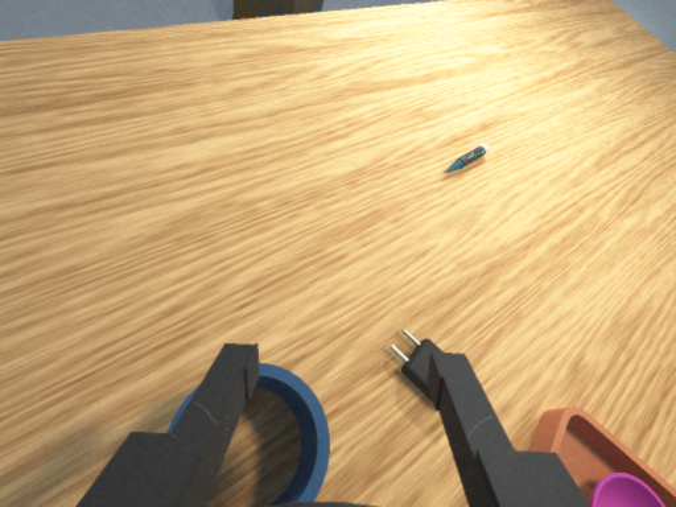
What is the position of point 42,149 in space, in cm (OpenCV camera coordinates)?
(-24.3, -8.5, 29.9)

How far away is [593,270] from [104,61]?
576mm

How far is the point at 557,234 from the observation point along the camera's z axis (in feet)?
1.439

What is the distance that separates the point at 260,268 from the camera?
1.004ft

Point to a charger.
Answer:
[417, 362]

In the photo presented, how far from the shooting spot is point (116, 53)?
1.213 ft

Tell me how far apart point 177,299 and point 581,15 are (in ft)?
3.380

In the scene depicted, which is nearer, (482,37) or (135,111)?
(135,111)

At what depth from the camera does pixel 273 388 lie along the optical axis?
25.1 centimetres

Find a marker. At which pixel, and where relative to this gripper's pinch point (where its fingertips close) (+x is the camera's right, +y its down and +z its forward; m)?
(468, 157), offset (0.154, -0.165, 0.268)

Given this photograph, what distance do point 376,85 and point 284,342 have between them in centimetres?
35.7

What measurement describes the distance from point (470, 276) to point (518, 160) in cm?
21.7

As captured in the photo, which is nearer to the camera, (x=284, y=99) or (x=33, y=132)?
(x=33, y=132)

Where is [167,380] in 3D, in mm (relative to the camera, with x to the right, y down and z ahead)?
(-117, 87, 248)

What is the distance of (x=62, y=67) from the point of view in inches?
13.47

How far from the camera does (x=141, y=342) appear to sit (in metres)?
0.254

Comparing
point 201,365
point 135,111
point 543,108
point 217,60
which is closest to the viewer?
point 201,365

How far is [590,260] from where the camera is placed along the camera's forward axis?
43.4cm

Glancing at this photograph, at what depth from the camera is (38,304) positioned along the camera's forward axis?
0.810 ft
